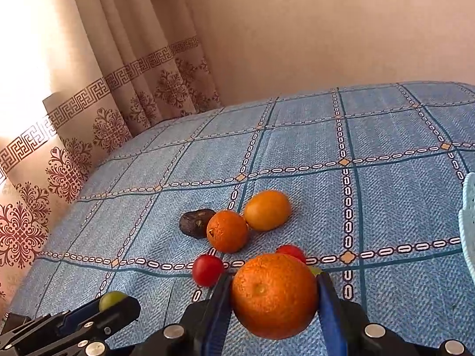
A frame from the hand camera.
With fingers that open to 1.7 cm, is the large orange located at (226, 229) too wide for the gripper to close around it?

yes

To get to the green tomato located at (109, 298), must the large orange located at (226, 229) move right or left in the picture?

left

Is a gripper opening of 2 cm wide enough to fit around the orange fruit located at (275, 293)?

no

